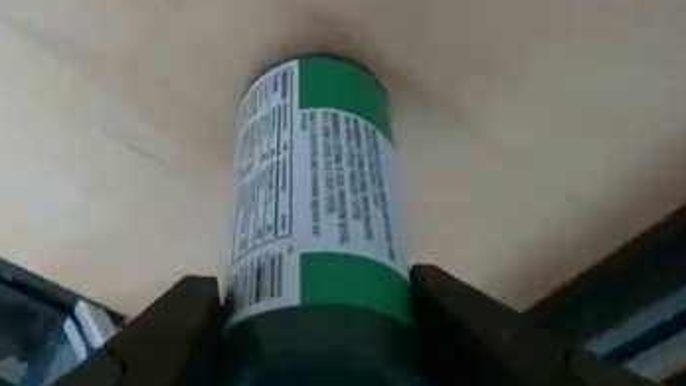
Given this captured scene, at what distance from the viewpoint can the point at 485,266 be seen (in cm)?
20.8

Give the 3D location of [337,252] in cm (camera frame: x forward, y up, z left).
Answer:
(10.0, -0.9, 0.1)

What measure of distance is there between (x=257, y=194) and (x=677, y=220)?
0.129 metres

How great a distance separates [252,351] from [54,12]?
0.109 meters

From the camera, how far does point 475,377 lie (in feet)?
0.270

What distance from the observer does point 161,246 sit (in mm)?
208

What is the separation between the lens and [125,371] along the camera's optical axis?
0.216 ft

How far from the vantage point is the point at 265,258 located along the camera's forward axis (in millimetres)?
101

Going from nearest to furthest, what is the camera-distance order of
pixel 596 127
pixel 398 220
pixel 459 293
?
pixel 459 293
pixel 398 220
pixel 596 127

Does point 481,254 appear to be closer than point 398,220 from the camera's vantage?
No

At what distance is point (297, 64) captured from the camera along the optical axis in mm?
140

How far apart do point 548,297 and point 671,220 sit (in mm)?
44

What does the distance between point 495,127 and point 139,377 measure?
127mm

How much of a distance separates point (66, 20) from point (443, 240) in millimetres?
124

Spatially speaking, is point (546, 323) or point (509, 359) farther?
point (546, 323)

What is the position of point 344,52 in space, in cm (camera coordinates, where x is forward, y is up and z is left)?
(15.7, 3.4, 0.0)

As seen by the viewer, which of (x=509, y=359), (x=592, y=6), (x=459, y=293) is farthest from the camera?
(x=592, y=6)

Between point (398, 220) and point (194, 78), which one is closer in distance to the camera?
point (398, 220)

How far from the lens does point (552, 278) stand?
210mm

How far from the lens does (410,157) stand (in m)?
0.178

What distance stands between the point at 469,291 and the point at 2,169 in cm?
15.4

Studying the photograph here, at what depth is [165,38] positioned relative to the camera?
0.155 metres

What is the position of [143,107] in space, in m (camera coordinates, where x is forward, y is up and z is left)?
(0.170, 0.023, 0.055)
